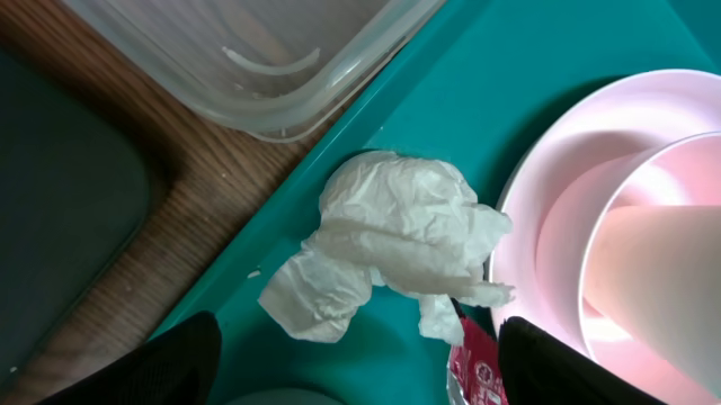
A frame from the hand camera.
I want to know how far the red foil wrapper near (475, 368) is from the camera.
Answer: 15.5 centimetres.
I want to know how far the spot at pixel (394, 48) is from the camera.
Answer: 16.7 centimetres.
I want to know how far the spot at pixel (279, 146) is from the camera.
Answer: 17.0 centimetres.
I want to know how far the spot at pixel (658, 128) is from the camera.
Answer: 18.7 centimetres.
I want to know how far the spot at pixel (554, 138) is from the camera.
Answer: 17.0 centimetres.
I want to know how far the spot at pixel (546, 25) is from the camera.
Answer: 18.3 centimetres.
